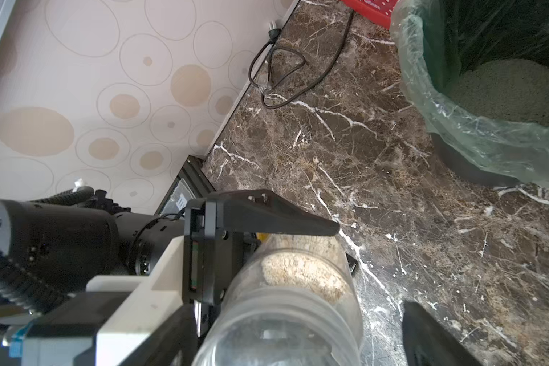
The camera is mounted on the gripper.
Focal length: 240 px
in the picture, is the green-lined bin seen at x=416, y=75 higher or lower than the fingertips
higher
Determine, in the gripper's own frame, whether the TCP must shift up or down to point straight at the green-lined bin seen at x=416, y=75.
up
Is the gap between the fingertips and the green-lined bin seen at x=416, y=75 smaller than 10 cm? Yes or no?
no
